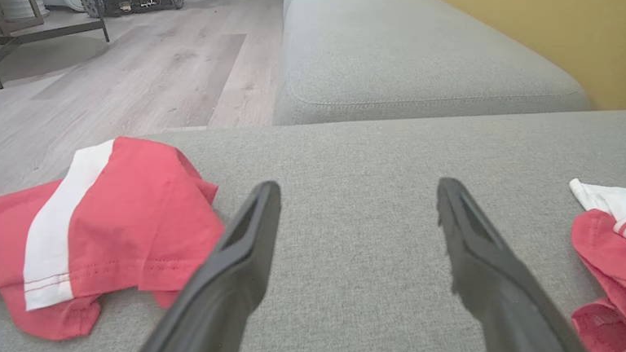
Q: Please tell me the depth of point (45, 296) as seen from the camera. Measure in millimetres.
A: 254
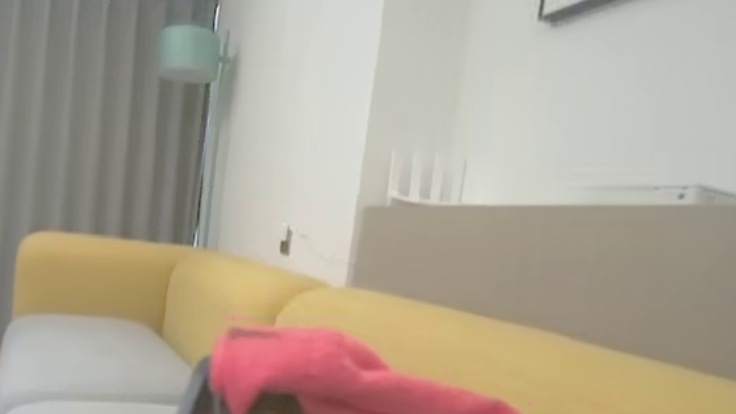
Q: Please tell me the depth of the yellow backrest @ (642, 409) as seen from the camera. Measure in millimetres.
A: 671
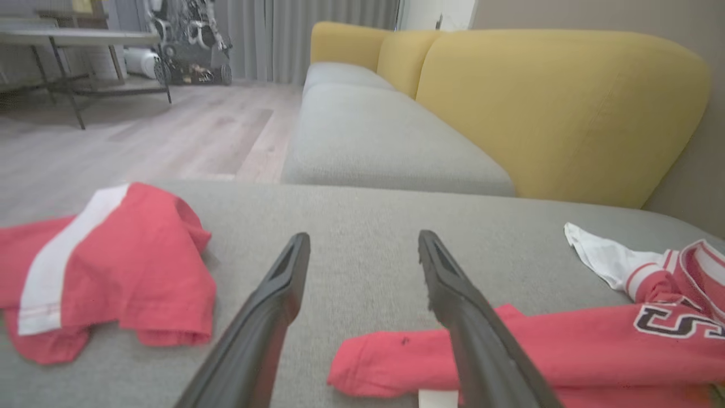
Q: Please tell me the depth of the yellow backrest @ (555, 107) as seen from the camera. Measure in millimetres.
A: 619
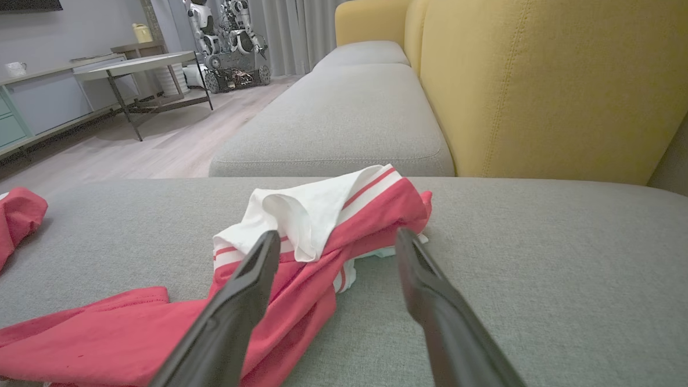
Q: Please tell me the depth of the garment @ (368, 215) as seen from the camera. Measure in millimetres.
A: 218
